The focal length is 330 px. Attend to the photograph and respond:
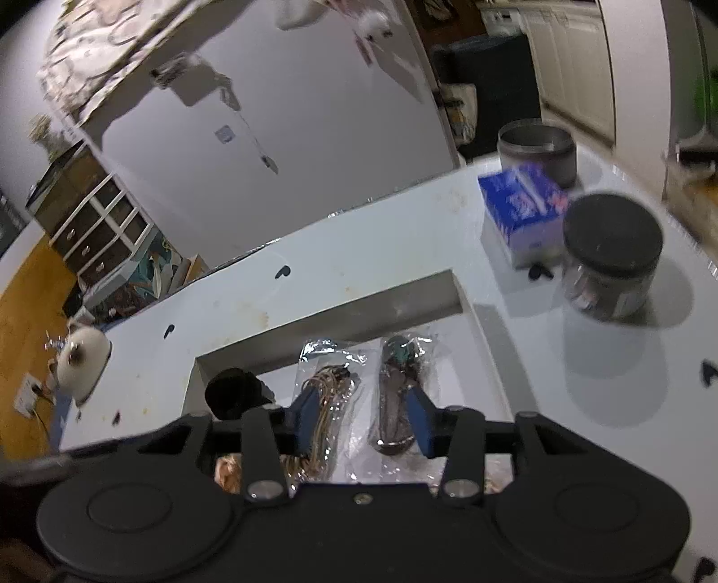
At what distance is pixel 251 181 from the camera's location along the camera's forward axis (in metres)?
1.081

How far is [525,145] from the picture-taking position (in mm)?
394

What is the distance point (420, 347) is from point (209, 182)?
1094mm

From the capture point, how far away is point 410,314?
0.338 meters

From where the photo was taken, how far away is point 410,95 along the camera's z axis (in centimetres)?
90.3

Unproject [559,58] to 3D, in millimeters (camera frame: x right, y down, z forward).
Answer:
(1218, -1600, 1378)

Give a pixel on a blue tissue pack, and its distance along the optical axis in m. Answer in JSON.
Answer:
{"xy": [523, 211], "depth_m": 0.297}

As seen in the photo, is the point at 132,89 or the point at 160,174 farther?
the point at 160,174

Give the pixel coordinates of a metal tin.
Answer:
(536, 148)

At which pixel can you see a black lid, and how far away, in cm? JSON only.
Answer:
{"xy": [610, 260], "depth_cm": 20.7}

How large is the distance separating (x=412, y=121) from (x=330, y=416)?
100.6 centimetres

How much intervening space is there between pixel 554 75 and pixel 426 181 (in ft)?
6.897

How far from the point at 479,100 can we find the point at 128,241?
1.347 m

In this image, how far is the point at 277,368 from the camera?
376 mm

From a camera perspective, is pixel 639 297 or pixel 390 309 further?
pixel 390 309

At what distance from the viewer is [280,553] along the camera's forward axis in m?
0.040

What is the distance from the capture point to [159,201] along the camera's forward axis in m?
1.073

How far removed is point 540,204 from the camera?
0.292m

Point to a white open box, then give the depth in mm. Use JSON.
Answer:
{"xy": [332, 314], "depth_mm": 338}

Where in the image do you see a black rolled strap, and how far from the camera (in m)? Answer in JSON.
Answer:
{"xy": [231, 395], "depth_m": 0.336}

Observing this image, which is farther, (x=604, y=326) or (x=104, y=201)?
(x=104, y=201)

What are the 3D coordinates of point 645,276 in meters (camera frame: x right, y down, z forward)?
(0.227, -0.029, 0.200)
